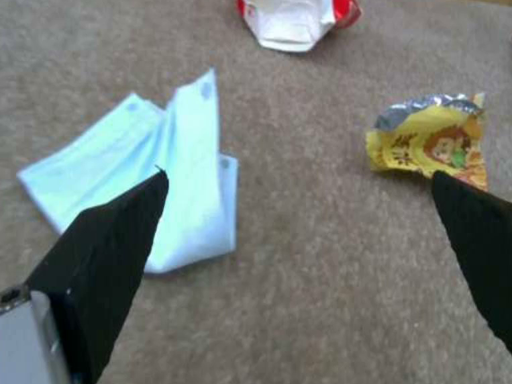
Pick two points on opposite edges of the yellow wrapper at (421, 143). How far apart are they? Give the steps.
Real span: about 9.3 cm
Opposite edges: (366, 145), (481, 141)
Span in pixels = sqrt((481 - 366)^2 + (145 - 141)^2) = 115 px
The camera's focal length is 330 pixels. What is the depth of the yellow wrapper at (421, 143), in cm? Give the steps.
Depth = focal length * real span / span in pixels = 330 * 9.3 / 115 = 26.7 cm
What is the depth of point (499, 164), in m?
0.347
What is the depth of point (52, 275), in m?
0.074
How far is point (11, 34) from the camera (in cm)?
31.2
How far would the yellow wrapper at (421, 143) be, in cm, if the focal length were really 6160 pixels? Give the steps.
Depth = focal length * real span / span in pixels = 6160 * 9.3 / 115 = 498.2 cm
